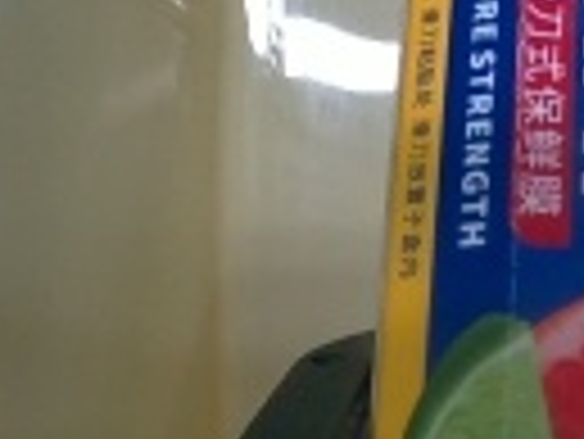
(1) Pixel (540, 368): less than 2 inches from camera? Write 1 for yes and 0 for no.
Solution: 0
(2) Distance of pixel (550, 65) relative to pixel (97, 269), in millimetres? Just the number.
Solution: 119
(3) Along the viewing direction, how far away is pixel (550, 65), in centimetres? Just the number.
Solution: 9.3
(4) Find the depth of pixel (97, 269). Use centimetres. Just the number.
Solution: 19.4
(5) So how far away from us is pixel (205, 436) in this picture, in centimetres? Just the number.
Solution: 28.2
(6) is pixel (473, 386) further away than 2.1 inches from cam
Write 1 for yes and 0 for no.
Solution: 1
